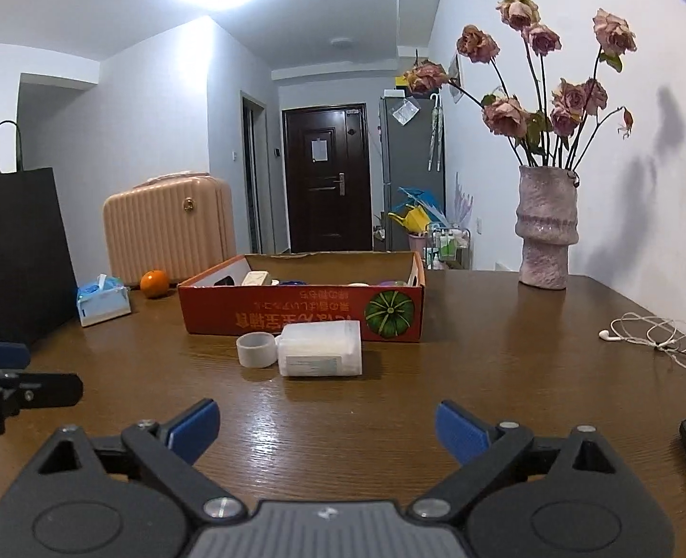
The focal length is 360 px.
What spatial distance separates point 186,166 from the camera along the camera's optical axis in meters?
2.816

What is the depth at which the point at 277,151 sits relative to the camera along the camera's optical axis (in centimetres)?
472.6

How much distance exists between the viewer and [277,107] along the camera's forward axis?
15.338ft

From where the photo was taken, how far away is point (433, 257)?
222.5 centimetres

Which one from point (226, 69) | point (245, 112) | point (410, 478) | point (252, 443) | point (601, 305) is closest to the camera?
point (410, 478)

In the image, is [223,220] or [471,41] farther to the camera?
[223,220]

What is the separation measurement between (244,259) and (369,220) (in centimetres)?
444.2

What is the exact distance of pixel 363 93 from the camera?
4520 millimetres

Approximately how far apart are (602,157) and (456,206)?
196.0 cm

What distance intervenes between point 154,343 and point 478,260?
1895 millimetres

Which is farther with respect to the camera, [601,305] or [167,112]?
[167,112]

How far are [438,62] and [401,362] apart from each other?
3.294 m

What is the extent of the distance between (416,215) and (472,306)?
2.374 m

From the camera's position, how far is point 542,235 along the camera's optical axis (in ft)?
1.979

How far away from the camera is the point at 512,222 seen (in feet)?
4.633

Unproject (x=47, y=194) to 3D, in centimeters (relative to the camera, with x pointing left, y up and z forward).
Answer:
(59.9, 19.6, 52.9)

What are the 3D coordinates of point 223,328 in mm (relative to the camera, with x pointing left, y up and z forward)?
(162, -65, 462)

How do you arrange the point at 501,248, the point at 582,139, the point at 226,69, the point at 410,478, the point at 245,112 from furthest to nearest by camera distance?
1. the point at 245,112
2. the point at 226,69
3. the point at 501,248
4. the point at 582,139
5. the point at 410,478

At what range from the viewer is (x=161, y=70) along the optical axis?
8.510 feet

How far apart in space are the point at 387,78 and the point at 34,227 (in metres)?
4.923

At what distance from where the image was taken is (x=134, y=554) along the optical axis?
0.119 ft

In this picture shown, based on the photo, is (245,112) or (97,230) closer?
(97,230)

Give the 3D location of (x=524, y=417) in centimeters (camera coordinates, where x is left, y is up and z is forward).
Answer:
(-15.9, -11.6, 26.4)
